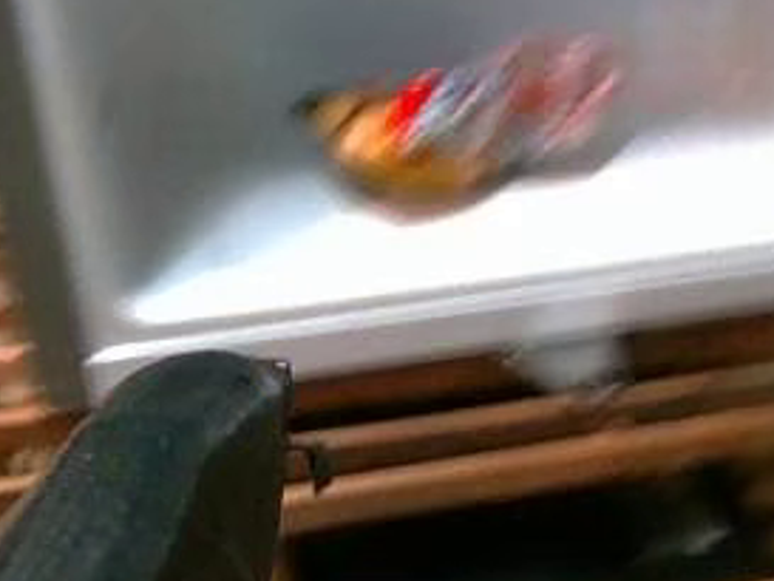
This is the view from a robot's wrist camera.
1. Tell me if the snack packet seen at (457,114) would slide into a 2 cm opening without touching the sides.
no
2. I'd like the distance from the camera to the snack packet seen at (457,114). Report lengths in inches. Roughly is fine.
I'd estimate 19 in.
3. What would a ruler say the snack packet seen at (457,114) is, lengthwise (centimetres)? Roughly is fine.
Approximately 13 cm.
